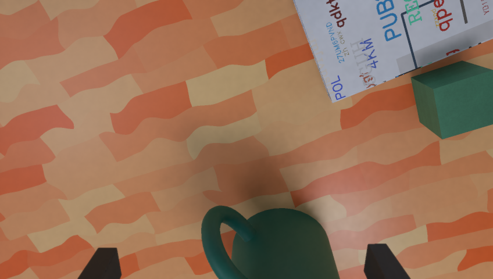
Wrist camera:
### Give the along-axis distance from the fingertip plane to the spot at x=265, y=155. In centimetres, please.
10.0

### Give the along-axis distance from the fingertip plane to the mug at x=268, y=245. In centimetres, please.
6.2

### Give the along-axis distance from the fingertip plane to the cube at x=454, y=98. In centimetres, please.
6.8

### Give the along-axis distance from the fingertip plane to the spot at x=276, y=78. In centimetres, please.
10.1

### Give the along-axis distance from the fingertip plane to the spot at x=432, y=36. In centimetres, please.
8.6

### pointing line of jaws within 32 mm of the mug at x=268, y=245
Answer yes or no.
no

